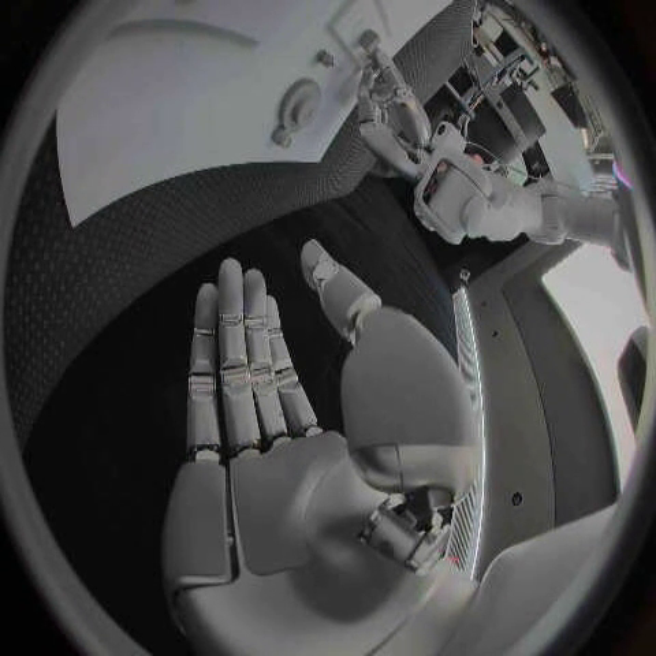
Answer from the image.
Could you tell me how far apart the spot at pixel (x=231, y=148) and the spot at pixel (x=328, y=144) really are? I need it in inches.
roughly 8.9 inches
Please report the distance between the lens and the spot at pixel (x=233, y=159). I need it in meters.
roughly 0.163 meters
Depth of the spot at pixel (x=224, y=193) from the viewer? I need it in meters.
roughly 0.202 meters
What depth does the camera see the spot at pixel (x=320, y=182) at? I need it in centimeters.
roughly 42.4 centimeters
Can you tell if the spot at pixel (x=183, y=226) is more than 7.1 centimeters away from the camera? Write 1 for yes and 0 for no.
1
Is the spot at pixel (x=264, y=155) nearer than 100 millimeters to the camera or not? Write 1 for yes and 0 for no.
0
